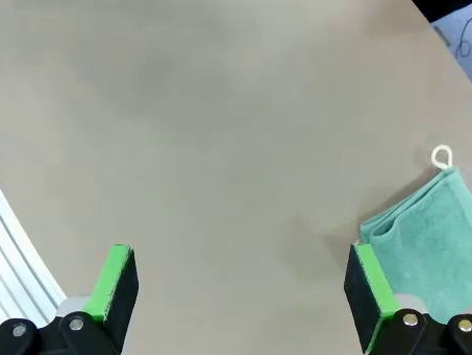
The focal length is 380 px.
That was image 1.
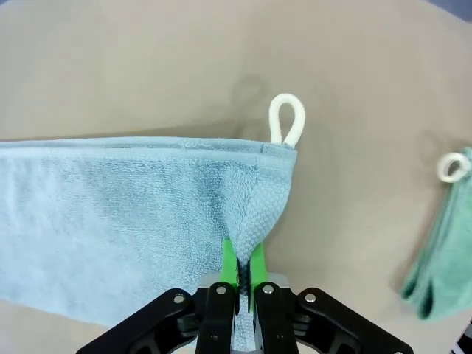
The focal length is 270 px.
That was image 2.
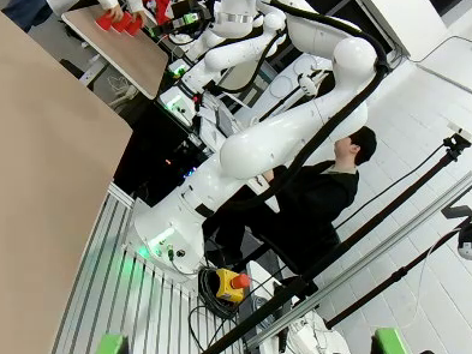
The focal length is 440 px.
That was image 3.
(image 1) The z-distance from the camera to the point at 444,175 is 42.7cm.
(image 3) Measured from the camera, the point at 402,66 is 373.8cm away.
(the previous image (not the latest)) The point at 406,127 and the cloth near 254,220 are 14.5cm apart.
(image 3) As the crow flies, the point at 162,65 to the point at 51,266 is 218.9cm.
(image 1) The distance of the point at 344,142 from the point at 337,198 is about 6.8cm.
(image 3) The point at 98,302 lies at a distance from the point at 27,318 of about 33.6cm.
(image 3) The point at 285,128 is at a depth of 94.8cm.
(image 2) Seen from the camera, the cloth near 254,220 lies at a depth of 12.9cm.
